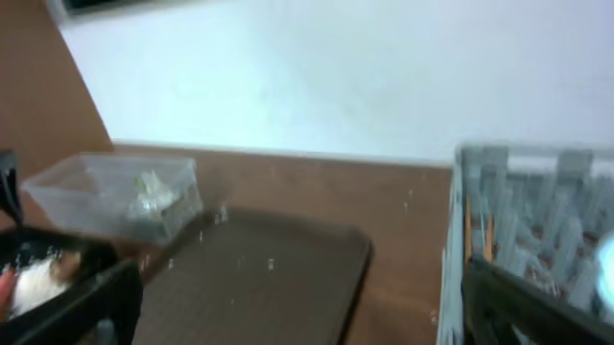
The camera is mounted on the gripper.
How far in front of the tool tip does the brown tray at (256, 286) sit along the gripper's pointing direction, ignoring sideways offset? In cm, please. about 23.8 centimeters
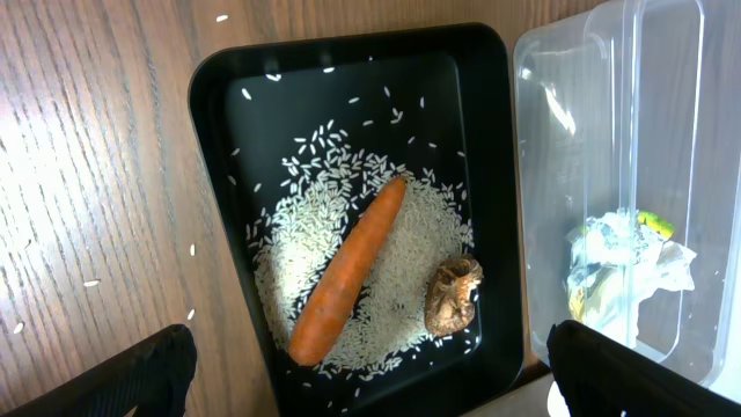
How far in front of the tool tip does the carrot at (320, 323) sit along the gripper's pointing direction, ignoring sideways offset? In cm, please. about 10.5 centimeters
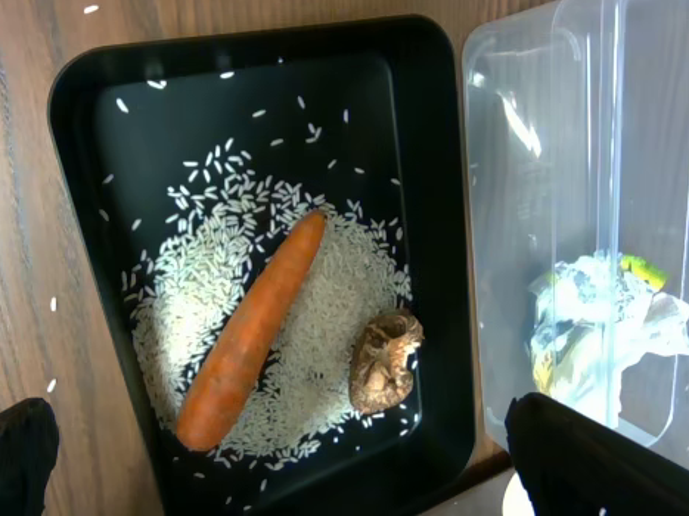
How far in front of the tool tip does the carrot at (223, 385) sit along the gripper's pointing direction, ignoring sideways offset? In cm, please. about 10.8 centimeters
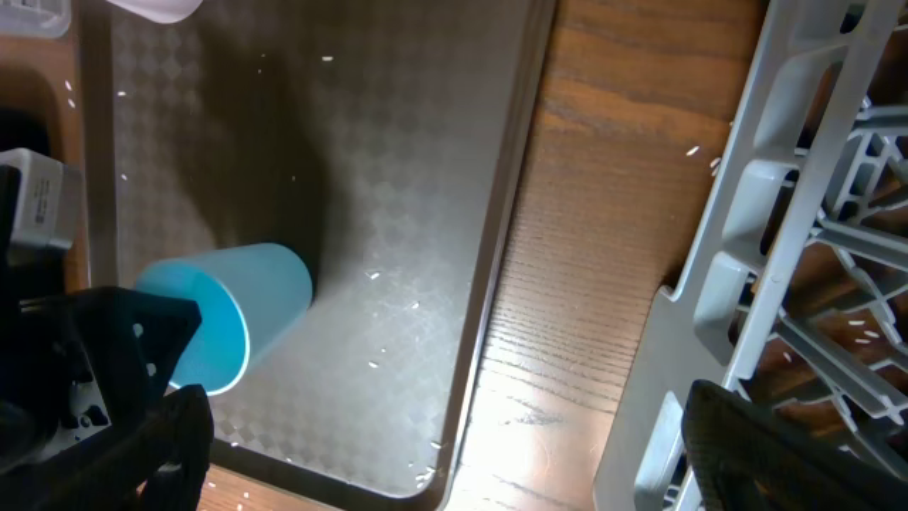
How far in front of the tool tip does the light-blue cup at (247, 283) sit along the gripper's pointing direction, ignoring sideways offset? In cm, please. about 14.8 centimeters
